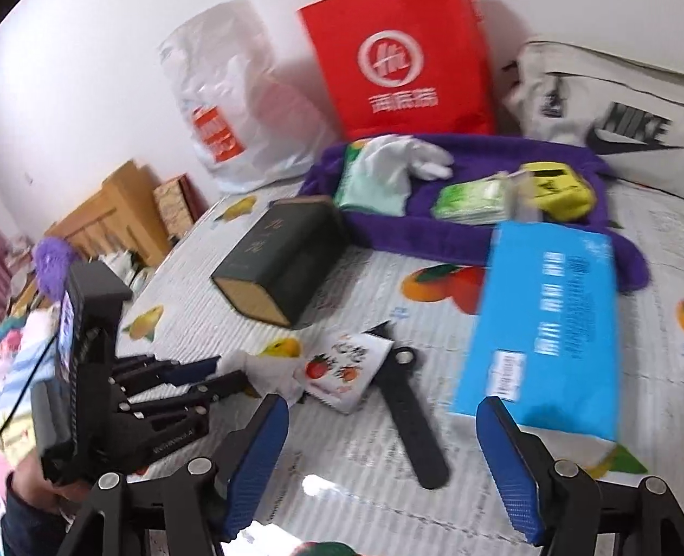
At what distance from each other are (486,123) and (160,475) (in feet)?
1.807

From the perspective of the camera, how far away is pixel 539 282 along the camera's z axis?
0.564 ft

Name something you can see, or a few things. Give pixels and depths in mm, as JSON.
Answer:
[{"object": "dark green tin", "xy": [277, 266], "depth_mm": 274}, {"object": "beige Nike bag", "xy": [630, 125], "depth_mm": 251}, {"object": "purple towel", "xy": [429, 238], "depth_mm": 289}, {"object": "red bag", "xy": [402, 54], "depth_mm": 366}, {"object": "white plastic bag", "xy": [234, 97], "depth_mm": 417}, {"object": "blue tissue pack", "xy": [548, 325], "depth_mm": 150}]

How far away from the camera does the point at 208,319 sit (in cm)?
35.3

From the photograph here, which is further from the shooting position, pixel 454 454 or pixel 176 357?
pixel 176 357

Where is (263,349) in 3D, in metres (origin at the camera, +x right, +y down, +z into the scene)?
(-0.072, 0.063, 0.293)

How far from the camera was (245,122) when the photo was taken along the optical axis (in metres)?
0.442

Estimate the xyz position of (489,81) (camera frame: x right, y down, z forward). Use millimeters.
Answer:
(199, -290, 387)

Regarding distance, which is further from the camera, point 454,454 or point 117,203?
point 117,203

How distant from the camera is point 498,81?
42.2cm

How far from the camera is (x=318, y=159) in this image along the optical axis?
515 millimetres

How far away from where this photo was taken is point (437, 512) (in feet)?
0.491

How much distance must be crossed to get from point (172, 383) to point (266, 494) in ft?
0.383

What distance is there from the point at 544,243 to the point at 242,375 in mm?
247

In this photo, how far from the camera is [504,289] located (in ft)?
0.595

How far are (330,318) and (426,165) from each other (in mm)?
221

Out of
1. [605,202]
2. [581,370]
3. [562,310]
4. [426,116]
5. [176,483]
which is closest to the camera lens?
[176,483]

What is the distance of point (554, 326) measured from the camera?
14.8 cm
